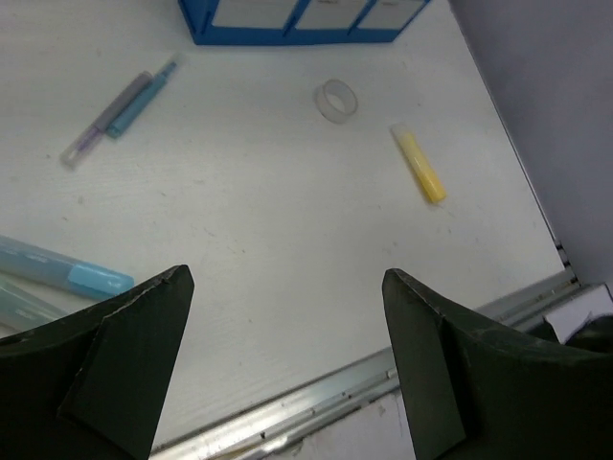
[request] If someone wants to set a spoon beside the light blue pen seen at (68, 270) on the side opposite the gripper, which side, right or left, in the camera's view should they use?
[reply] left
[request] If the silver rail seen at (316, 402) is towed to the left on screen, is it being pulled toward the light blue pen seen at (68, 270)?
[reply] yes
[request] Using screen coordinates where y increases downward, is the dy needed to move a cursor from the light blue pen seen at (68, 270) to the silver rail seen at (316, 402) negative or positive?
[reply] positive
